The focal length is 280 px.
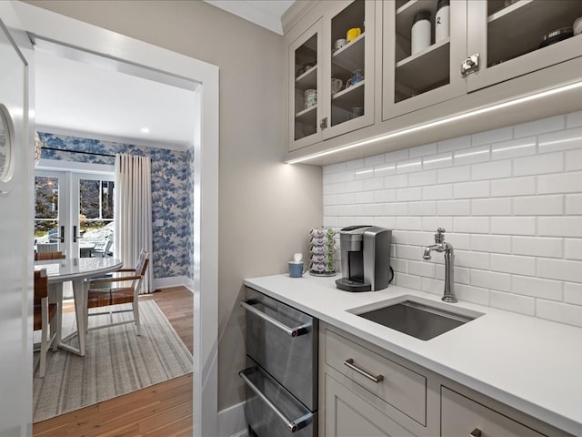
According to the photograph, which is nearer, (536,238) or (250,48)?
(536,238)

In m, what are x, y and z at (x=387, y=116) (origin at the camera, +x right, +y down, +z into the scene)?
(0.40, -0.42, 1.17)

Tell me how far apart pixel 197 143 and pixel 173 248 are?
14.2 ft

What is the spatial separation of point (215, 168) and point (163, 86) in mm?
1985

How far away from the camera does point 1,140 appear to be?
802 mm

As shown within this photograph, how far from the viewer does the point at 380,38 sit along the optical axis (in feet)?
3.88

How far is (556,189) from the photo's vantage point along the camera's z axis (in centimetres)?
101

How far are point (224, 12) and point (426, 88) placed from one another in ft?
4.09

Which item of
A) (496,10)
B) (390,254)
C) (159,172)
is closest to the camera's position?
(496,10)

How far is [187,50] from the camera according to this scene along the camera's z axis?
148cm

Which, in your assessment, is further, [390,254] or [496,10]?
[390,254]

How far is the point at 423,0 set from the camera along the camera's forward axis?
1.06 metres

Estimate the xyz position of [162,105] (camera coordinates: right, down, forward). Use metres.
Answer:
(-1.56, -1.37, 3.42)

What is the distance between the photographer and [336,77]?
1.44m

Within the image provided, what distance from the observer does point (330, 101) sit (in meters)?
1.46

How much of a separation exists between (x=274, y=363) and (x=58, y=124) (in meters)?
4.71

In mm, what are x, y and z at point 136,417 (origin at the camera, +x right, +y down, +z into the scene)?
(-1006, 1297, 1845)

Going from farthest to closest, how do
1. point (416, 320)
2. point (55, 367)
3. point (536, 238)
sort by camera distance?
point (55, 367), point (416, 320), point (536, 238)

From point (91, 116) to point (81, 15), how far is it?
319 centimetres

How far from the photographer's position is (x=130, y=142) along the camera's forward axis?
195 inches

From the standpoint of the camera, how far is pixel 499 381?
0.63m

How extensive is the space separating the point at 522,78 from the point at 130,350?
11.1ft

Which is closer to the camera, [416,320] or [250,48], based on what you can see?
[416,320]
